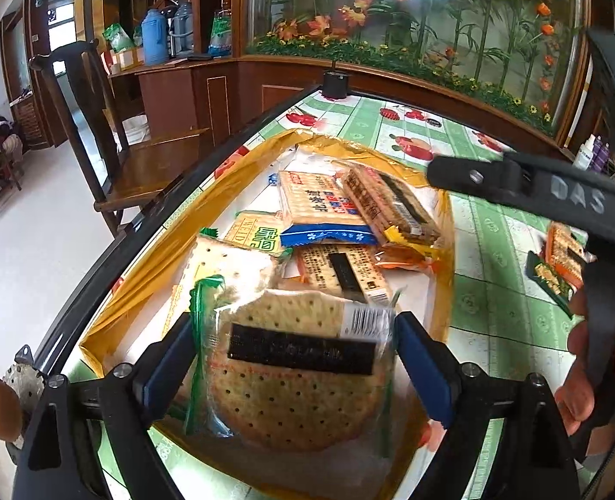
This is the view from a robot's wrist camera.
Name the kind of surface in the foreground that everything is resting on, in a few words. A table with a green and white checked covering
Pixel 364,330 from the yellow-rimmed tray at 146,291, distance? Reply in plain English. About 13.4 cm.
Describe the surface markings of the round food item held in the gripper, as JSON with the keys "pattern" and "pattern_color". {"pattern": "small dots", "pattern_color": "dark brown"}
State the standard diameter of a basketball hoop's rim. A standard basketball rim is 18 inches (about 46 cm) in diameter.
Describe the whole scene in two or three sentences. A black gripper with dark blue pads holds a clear packet containing a round, flat baked item above an open box with a yellow rim. More packaged snacks are in the box, and a few others lie on the table to the right, near a person's hand. Behind the table are a dark wooden chair, wooden cabinetry and a panel showing plants and flowers.
